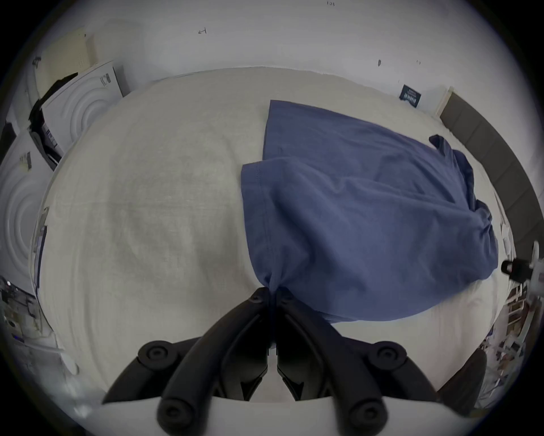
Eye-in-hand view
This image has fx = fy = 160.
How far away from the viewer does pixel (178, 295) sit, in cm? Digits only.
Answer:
11.1
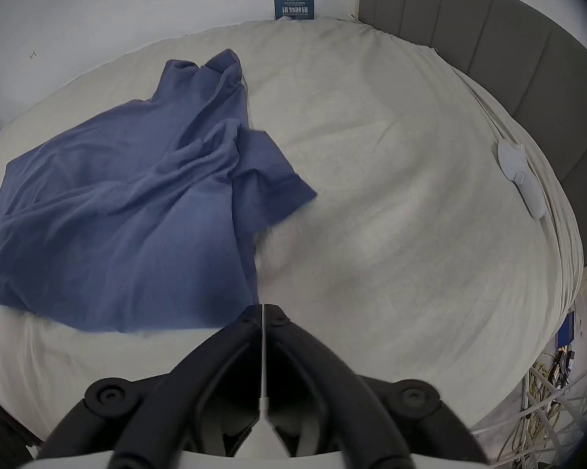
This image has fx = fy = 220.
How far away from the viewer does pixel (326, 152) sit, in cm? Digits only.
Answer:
22.0
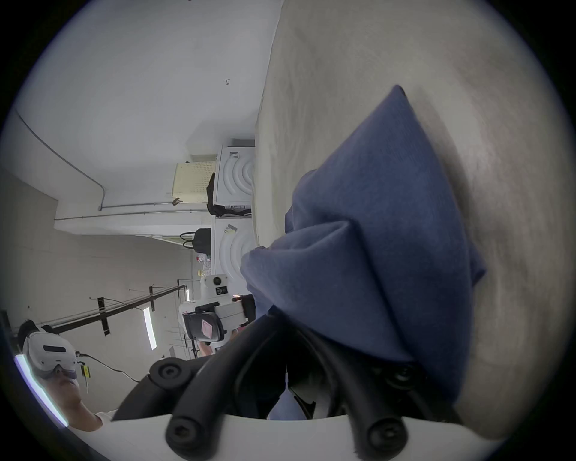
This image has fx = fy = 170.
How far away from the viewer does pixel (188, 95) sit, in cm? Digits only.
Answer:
81.9
